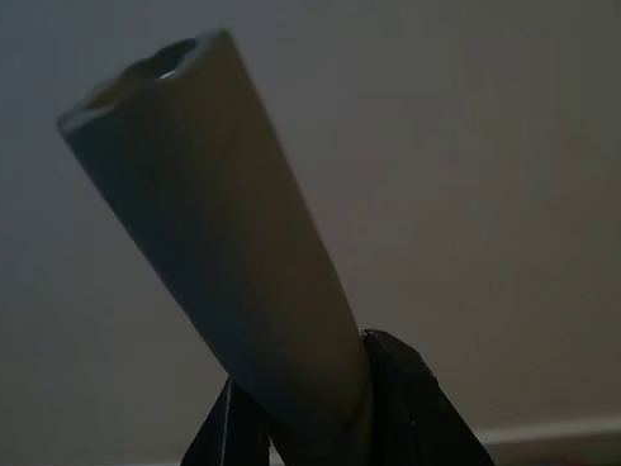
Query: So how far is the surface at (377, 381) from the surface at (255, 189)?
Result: 4.2 cm or so.
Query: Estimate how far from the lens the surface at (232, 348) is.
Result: About 7.0 cm from the camera.
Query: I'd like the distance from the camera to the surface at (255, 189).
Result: Estimated at 6.1 cm.
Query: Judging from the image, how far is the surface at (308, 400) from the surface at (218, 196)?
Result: About 3.6 cm, straight-line.
